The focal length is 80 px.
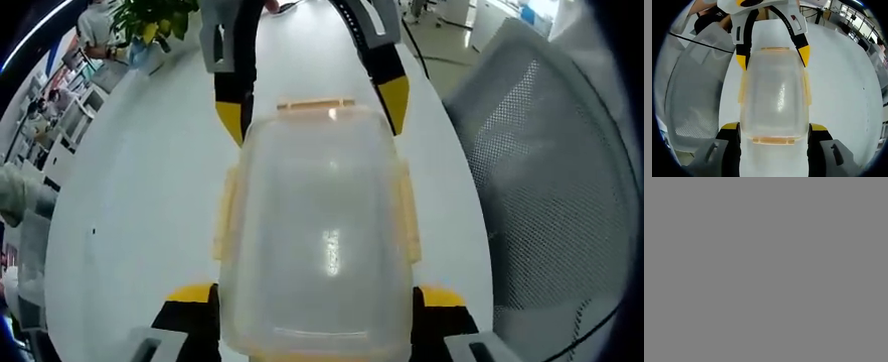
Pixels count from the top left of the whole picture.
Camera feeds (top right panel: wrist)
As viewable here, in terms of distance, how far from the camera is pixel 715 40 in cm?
19.4

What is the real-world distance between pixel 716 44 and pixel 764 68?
0.785 ft

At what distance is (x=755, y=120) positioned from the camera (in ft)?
0.472

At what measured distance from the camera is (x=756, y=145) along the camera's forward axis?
158mm

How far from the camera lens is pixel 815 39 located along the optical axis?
0.273 m

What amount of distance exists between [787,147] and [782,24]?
1.820 feet

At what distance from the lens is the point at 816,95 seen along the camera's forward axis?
0.189m

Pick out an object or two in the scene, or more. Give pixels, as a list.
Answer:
- clear plastic food container [775,97]
- grey mesh office chair [692,91]

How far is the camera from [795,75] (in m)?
0.169

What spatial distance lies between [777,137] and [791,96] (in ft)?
0.281

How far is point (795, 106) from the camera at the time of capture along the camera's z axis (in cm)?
15.0

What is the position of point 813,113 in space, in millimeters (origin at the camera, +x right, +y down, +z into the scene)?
(104, 62, 174)

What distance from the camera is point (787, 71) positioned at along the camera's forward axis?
0.569ft

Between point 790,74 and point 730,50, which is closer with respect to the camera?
point 790,74

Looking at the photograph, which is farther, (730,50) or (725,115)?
(730,50)

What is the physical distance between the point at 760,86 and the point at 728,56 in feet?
0.759

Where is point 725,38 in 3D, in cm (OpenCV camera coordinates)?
(-20.1, -22.0, 23.4)

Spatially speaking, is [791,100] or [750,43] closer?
[750,43]
